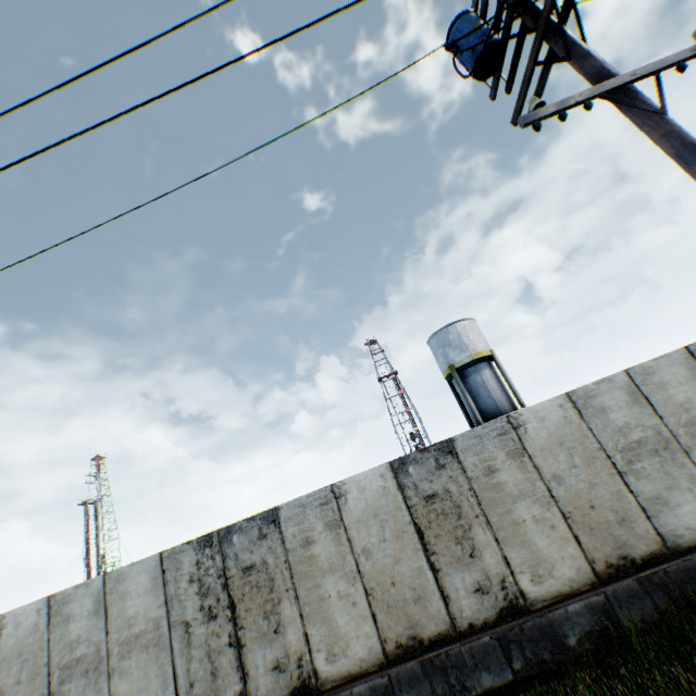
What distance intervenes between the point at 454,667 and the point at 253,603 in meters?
3.52

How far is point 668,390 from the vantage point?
6.48 metres

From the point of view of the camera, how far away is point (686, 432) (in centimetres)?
620

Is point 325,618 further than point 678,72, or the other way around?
point 325,618

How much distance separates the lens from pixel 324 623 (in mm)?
6055

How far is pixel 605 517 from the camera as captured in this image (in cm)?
595

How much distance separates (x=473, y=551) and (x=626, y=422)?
3684mm

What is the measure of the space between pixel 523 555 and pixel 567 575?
0.69 m

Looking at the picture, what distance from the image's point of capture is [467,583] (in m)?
5.93

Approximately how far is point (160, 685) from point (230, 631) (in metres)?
1.46

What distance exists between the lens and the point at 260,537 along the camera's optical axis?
6.73 m

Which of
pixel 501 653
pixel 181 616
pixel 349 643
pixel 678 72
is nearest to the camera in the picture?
pixel 678 72

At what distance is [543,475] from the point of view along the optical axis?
6.32 metres

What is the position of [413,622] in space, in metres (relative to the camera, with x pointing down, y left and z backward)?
(4.62, -1.11, -5.85)

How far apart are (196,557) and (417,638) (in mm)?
4295

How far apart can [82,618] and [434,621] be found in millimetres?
6686

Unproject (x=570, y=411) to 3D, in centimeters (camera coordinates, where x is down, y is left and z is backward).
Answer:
(121, -424, -663)

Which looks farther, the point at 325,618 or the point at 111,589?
the point at 111,589

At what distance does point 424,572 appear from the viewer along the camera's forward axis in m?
6.09

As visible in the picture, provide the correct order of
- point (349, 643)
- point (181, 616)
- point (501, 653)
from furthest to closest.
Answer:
point (181, 616), point (349, 643), point (501, 653)

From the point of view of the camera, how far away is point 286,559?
6.52 metres

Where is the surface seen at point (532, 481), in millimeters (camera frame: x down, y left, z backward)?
(2419, -3348, -6320)

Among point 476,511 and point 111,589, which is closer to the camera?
point 476,511
